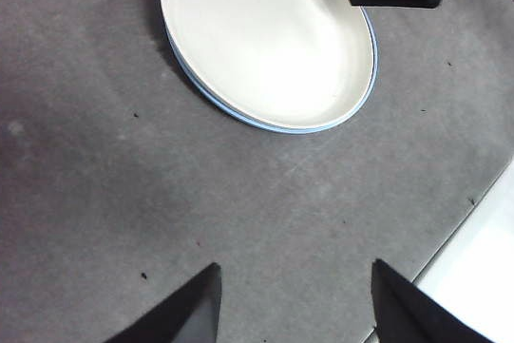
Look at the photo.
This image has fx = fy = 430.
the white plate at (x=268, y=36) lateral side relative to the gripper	left
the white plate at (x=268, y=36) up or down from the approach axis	up
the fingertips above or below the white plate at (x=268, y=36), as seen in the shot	below
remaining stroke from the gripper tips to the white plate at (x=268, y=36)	318 mm
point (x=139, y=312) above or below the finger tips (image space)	below
